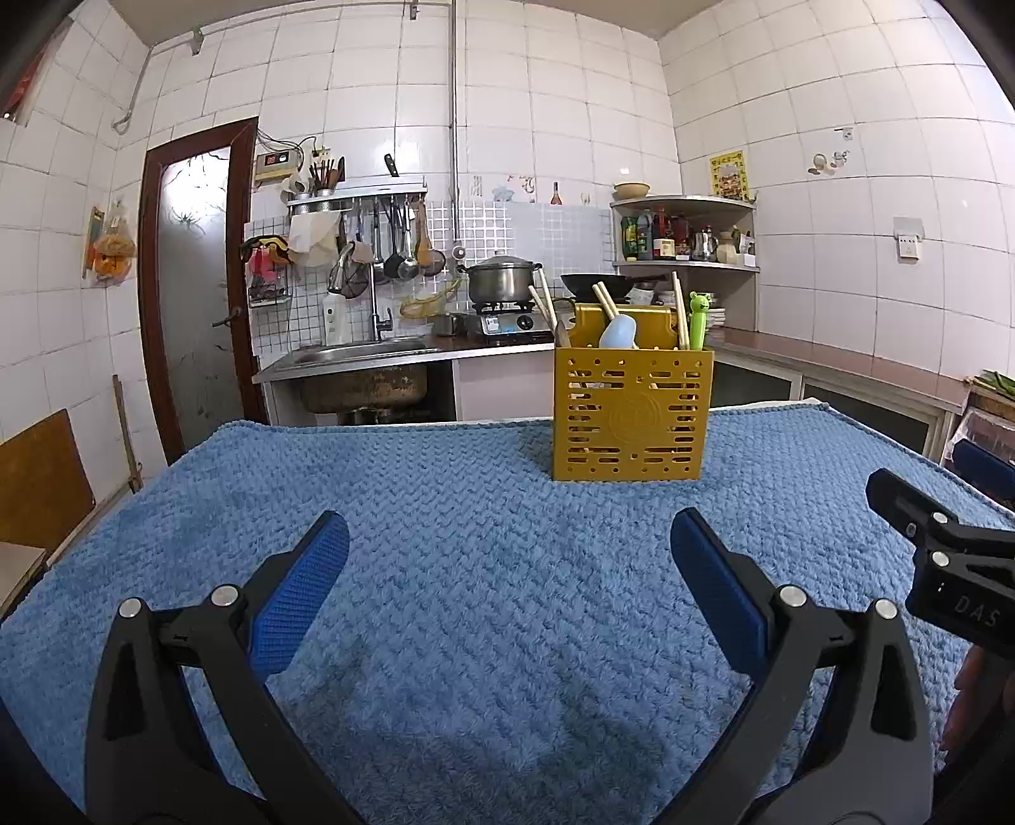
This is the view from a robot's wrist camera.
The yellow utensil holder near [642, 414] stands 14.5 centimeters high.
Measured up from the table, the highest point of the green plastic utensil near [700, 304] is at 17.4 centimeters.
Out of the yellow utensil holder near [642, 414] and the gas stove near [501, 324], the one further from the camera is the gas stove.
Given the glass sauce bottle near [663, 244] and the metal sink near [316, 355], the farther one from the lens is the glass sauce bottle.
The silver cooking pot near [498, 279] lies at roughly 133.2 centimeters from the camera.
